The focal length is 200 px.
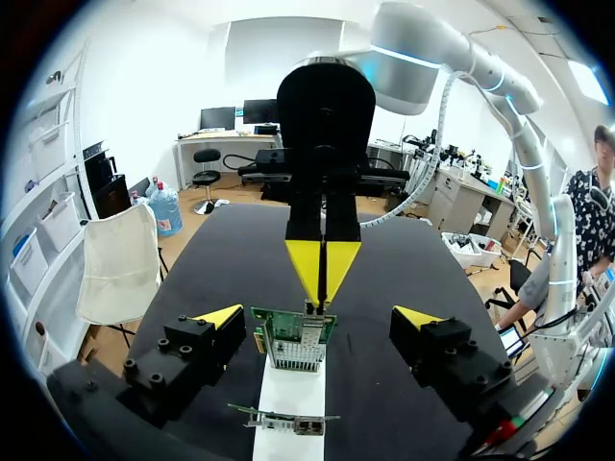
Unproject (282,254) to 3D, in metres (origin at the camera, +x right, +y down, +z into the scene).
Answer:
(-0.071, 0.040, 0.420)

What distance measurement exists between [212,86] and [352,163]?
334.7 cm

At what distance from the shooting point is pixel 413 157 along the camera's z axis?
86.06 inches

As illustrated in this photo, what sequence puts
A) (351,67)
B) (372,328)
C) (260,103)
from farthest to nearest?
(260,103)
(372,328)
(351,67)

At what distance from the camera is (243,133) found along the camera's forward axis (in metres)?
2.17

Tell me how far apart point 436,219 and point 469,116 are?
2082 millimetres

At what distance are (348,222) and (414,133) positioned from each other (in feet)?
10.08

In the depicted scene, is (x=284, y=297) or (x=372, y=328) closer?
(x=372, y=328)

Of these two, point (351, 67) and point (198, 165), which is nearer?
point (351, 67)

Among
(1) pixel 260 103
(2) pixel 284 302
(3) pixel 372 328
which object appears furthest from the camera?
(1) pixel 260 103

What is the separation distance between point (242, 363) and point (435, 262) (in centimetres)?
47.2

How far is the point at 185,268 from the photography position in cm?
34.4

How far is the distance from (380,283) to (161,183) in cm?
191.2

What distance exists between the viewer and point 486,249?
64.06 inches

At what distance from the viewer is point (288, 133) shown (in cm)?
13.5

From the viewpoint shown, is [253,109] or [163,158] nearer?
[163,158]

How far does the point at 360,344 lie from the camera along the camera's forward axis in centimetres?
26.9

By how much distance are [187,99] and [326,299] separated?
3.12m

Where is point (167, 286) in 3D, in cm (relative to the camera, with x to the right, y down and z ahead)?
(-28.3, 9.8, 29.8)

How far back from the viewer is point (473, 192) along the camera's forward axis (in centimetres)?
144.4

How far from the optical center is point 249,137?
2002 mm

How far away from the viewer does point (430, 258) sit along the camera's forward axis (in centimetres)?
45.5

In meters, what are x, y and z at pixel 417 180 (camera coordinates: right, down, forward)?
(1.220, -0.668, 2.179)
